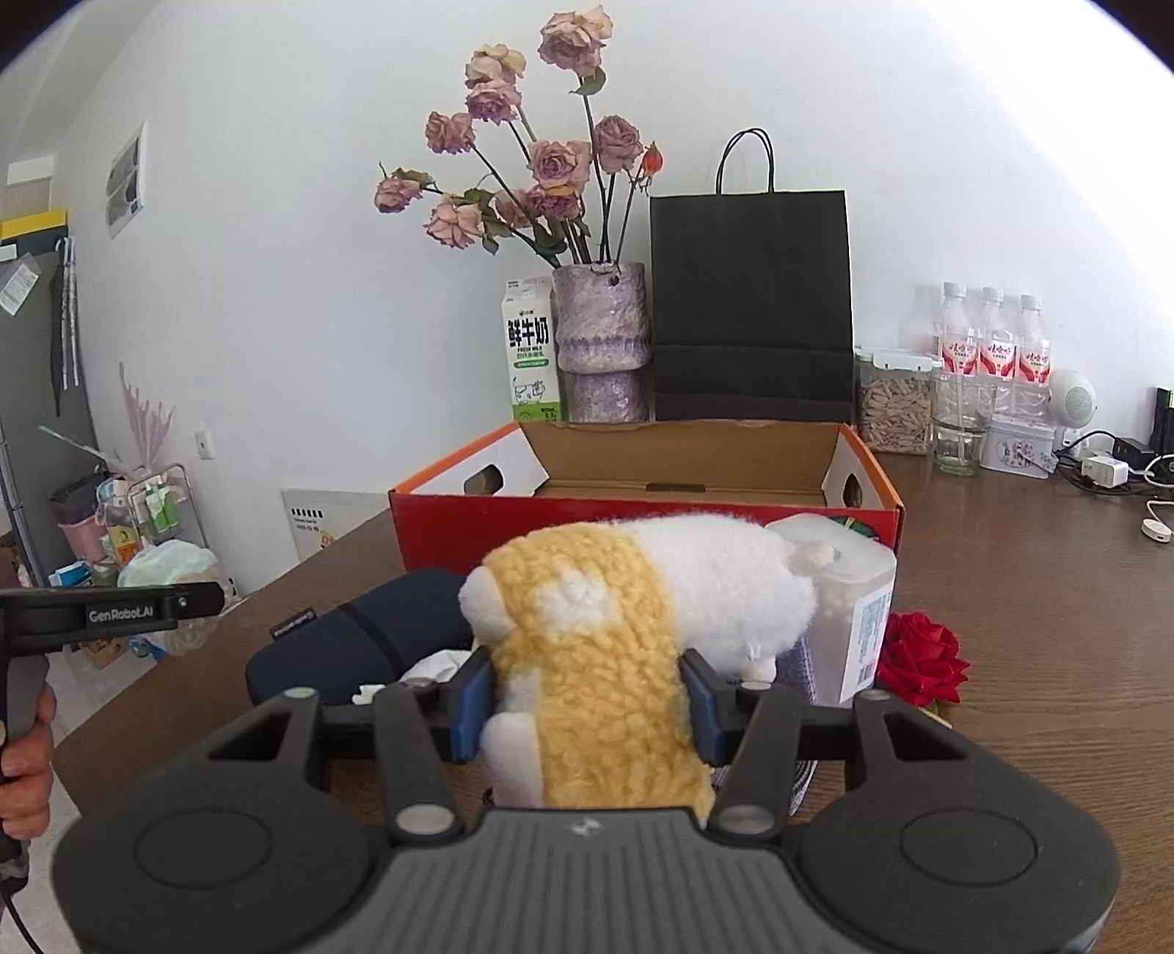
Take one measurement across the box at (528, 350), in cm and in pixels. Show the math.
Actual size ≈ 7.2 cm
Endpoints: (506, 352), (555, 348)
Size in the image = sqrt((555 - 506)^2 + (352 - 348)^2) = 49 px
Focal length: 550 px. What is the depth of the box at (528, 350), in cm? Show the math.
Distance = focal length * actual size / size in the image = 550 * 7.2 / 49 = 80.8 cm
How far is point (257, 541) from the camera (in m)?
1.387
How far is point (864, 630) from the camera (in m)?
0.209
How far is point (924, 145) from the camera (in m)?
0.506
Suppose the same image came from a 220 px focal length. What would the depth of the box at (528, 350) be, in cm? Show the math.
Distance = focal length * actual size / size in the image = 220 * 7.2 / 49 = 32.3 cm
